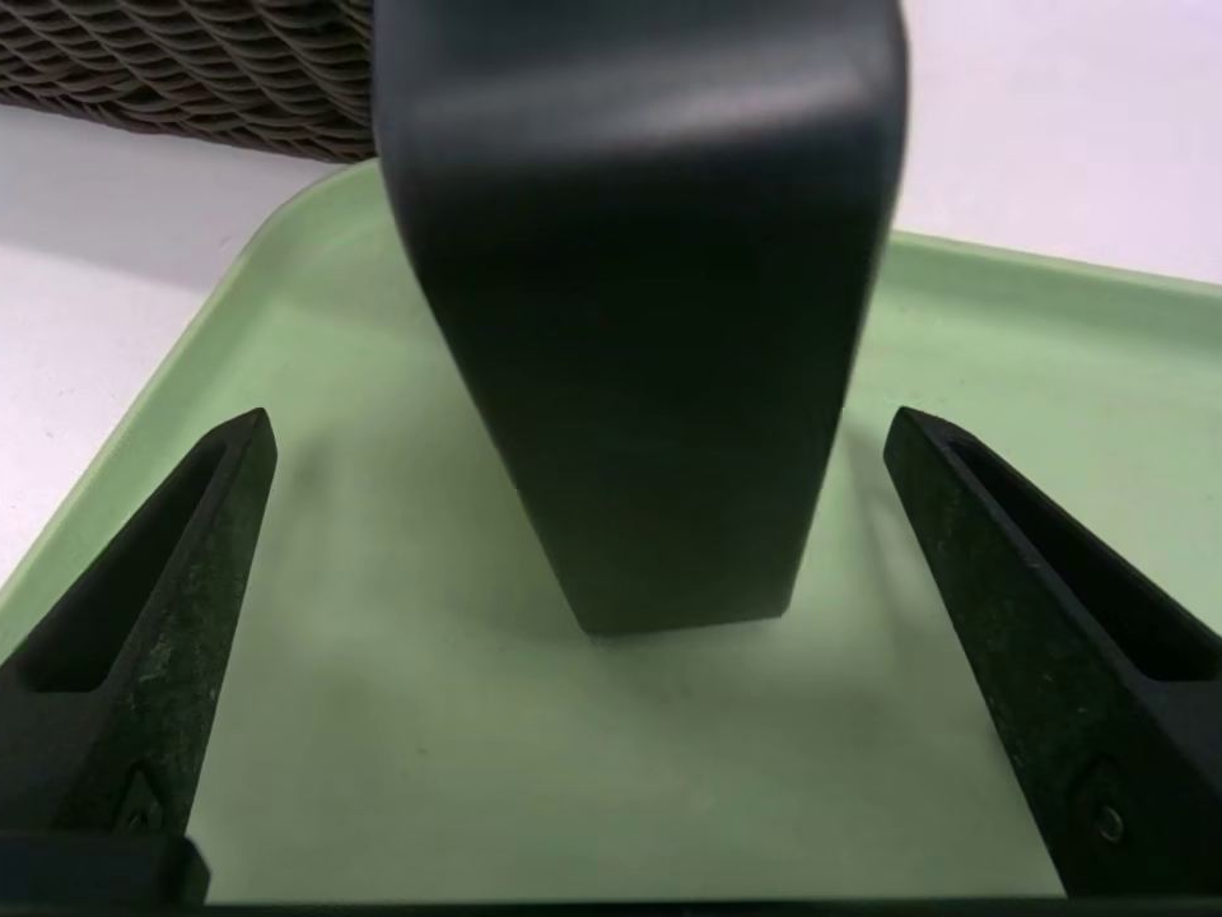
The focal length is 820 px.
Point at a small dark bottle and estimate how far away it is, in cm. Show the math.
Position in the image: (638, 320)
Edges: (435, 317), (863, 317)
Apparent size = 863 - 435 = 428 px
Actual size ≈ 3.3 cm
Depth = focal length * actual size / apparent size = 820 * 3.3 / 428 = 6.3 cm
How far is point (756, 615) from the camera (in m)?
0.132
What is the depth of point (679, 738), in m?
0.130
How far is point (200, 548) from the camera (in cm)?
9.2
